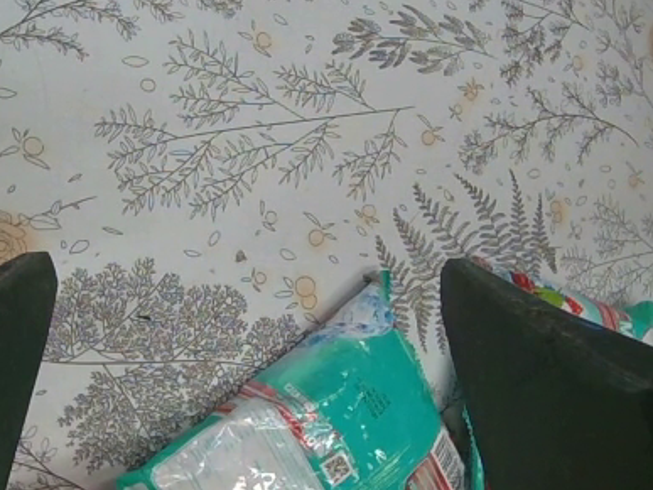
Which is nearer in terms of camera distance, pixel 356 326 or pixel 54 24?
pixel 54 24

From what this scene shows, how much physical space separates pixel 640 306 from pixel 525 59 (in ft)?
0.553

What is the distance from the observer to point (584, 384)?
0.302 feet

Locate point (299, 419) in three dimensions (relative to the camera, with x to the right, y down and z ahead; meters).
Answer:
(-0.012, 0.074, 0.288)

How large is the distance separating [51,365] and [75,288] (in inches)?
1.24

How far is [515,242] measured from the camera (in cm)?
39.7

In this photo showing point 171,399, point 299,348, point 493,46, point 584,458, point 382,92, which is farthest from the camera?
point 493,46

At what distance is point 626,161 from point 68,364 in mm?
372

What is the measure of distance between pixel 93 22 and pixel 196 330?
0.138 m

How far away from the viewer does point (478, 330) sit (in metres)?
0.132

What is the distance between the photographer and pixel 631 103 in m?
0.455

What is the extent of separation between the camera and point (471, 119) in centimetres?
37.7

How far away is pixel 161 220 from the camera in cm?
27.9

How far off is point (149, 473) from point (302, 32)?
208mm

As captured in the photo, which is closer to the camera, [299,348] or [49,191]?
[49,191]

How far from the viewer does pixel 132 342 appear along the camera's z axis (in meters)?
0.274

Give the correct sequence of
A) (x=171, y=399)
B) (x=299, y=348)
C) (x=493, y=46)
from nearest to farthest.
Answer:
(x=171, y=399) → (x=299, y=348) → (x=493, y=46)

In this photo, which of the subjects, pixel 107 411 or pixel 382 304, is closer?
pixel 107 411

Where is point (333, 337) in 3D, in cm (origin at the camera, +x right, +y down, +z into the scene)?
(0.2, 4.2, 30.9)

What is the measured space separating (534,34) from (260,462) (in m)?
0.291

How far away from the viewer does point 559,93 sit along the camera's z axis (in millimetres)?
416

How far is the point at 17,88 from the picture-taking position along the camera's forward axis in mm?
244

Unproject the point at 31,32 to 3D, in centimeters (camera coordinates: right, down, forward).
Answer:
(-11.7, -8.4, 24.6)
